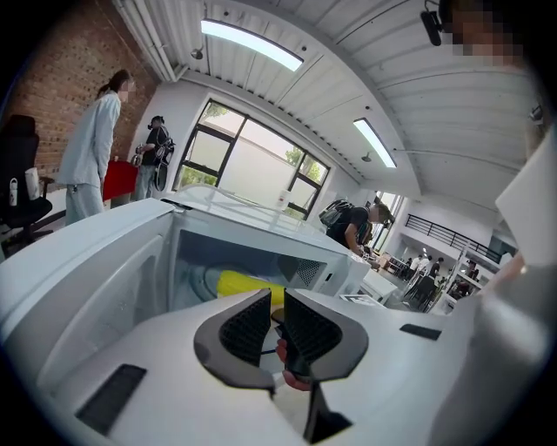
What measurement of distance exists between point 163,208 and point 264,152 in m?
3.25

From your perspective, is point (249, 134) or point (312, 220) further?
point (312, 220)

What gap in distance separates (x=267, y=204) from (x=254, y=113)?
215.0 cm

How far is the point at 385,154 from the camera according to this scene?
1.62 metres

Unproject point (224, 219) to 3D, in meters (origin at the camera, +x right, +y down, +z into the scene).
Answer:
(-0.070, -0.005, 0.162)

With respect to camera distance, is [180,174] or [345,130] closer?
[345,130]

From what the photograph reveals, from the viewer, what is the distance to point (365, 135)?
151.4cm

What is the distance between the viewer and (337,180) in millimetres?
3467

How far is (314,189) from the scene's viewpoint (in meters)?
3.63

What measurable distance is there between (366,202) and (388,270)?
12.327 feet

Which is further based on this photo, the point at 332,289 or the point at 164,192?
the point at 164,192

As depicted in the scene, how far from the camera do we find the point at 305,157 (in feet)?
10.56

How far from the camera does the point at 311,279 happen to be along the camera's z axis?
0.31 m

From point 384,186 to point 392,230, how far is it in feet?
10.42

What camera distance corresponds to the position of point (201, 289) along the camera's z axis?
0.882 ft

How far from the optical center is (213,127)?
2.34m

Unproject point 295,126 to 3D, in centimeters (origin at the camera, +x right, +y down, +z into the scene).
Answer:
(37.8, -216.5, 253.3)
